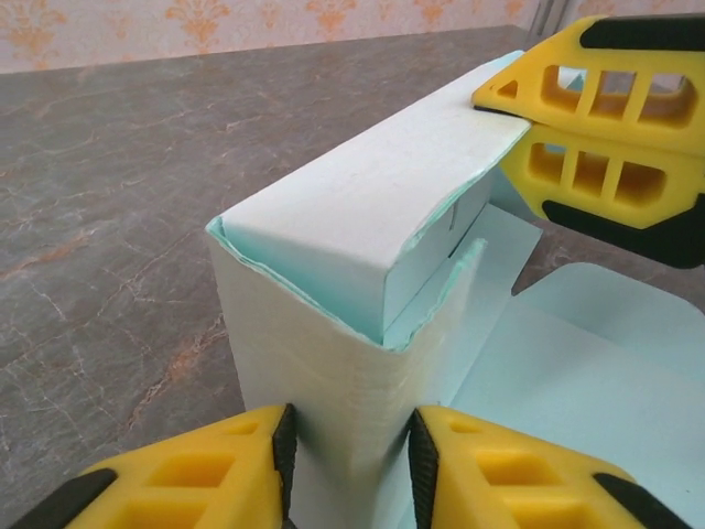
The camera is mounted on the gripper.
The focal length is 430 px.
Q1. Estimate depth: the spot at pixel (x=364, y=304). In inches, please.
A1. 2.8

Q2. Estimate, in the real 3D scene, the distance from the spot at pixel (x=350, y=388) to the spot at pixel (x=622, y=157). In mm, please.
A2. 85

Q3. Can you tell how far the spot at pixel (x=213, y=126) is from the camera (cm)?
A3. 32.7

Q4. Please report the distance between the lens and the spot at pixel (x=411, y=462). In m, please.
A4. 0.092

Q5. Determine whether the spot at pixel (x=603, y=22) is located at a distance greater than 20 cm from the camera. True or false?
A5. False

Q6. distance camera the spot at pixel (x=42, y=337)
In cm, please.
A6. 18.3

